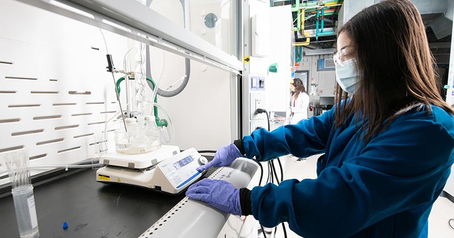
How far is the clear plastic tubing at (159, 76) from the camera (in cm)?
115.1
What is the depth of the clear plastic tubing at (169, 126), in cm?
126.5
